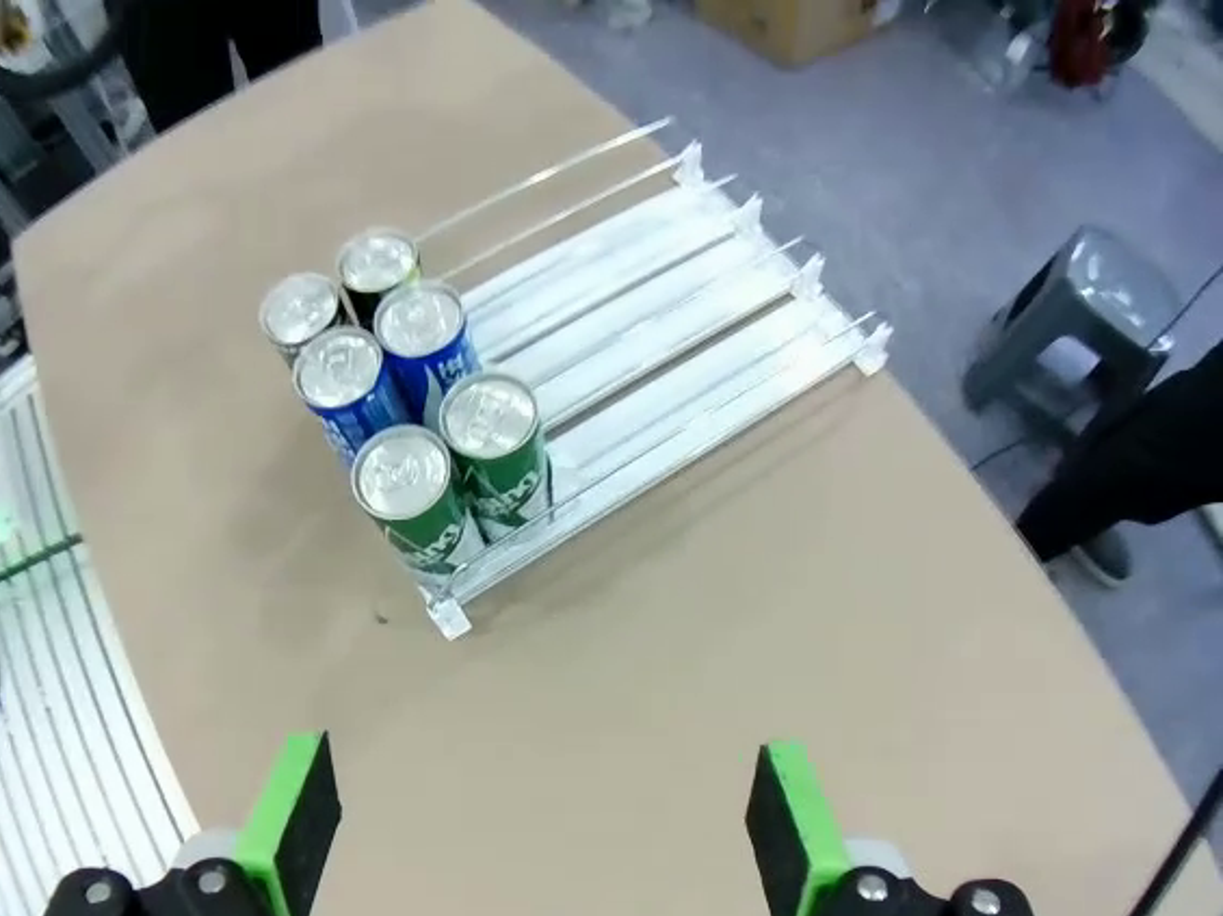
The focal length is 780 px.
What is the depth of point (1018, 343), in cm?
126.1
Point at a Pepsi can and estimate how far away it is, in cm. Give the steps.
Position in the image: (423, 323)
Edge pixels: (393, 370), (469, 336)
Size in the image = √((469 − 393)² + (370 − 336)²) = 83 px
Physical size ≈ 4.6 cm
Distance = focal length × physical size / size in the image = 780 × 4.6 / 83 = 43.2 cm
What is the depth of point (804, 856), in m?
0.10
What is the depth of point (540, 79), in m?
0.69
